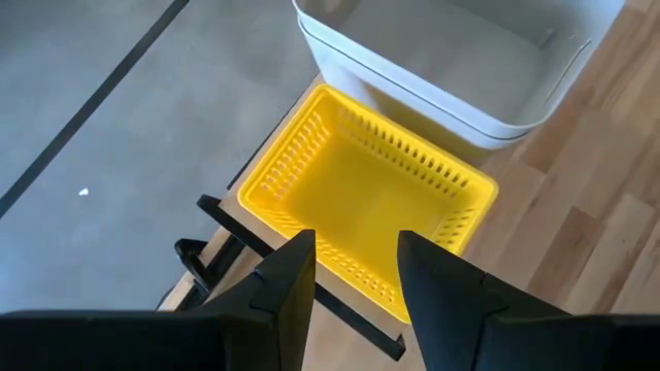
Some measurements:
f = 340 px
Measure how far the yellow basket at (x=352, y=179) is from the gripper's fingertips. -> 19.6 centimeters
